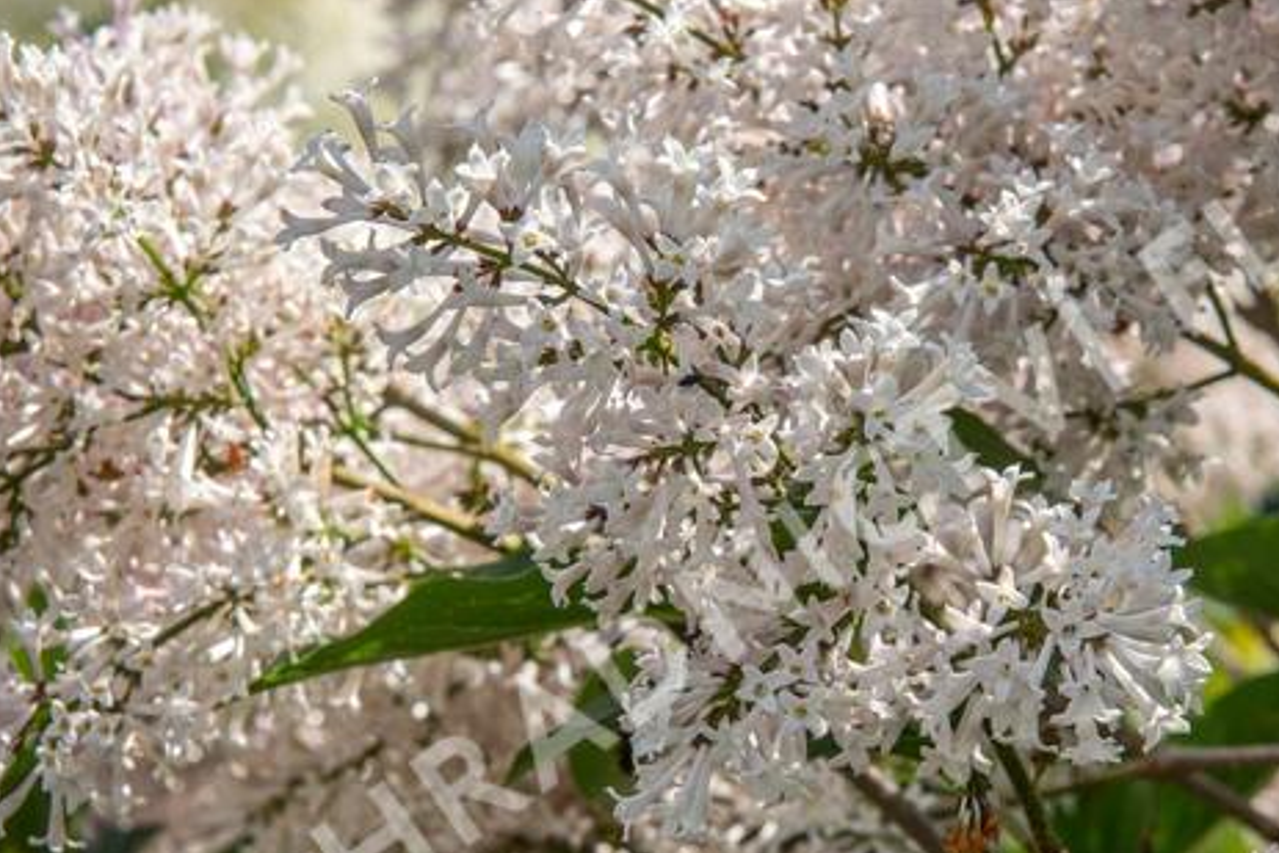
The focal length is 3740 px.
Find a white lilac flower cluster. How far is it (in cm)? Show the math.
Location: (763, 462)
Edge pixels: (324, 139), (1111, 752)
Span in pixels = √((1111 − 324)² + (752 − 139)²) = 998 px
Physical span ≈ 15.0 cm
Depth = focal length × physical span / span in pixels = 3740 × 15.0 / 998 = 56.2 cm
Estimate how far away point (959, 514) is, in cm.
55.9
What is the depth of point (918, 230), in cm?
63.9
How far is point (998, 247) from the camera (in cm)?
62.6
